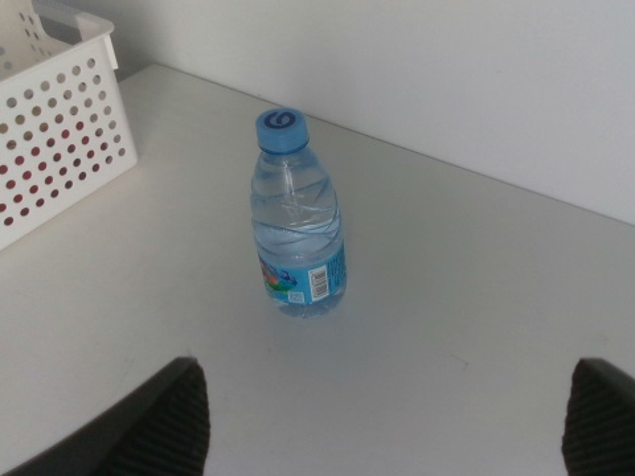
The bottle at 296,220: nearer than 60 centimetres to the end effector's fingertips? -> Yes
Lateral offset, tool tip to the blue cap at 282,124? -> Left by 5.3 centimetres
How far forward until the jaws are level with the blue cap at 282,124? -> 27.5 centimetres
